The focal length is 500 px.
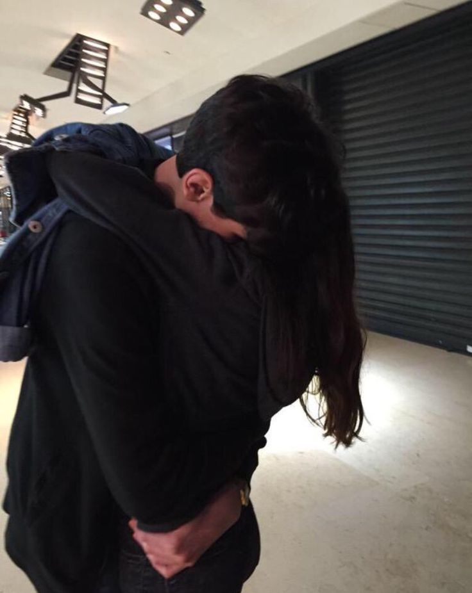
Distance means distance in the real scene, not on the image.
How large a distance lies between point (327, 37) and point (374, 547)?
3.33 metres

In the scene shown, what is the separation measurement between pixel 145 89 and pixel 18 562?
5886 mm

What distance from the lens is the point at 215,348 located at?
700mm

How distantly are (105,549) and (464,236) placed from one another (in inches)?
148

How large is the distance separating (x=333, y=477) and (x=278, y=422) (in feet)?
2.38

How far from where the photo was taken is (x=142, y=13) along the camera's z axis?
3398mm

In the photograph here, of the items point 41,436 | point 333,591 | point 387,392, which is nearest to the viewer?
point 41,436

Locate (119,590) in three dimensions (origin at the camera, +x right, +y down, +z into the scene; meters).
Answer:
(-0.19, 0.48, 0.82)

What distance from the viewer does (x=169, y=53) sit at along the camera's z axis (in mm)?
4656

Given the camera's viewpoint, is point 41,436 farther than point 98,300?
Yes

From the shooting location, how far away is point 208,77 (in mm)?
4844

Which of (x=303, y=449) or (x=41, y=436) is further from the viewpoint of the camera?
(x=303, y=449)

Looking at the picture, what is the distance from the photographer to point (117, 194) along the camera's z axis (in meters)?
0.63

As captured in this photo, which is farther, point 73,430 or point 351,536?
point 351,536

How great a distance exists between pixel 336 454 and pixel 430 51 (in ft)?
10.3

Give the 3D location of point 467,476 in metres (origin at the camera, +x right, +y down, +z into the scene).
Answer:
(1.10, 0.86, 2.37)

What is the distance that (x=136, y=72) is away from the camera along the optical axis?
529 centimetres

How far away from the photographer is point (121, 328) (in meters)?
0.62

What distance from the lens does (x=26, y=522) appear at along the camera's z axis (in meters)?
0.73

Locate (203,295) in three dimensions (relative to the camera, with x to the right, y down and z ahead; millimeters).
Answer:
(-44, -1, 672)

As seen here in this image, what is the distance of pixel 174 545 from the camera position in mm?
711

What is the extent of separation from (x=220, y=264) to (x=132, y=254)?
12 cm

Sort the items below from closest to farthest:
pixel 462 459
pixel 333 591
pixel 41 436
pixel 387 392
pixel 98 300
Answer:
pixel 98 300 < pixel 41 436 < pixel 333 591 < pixel 462 459 < pixel 387 392
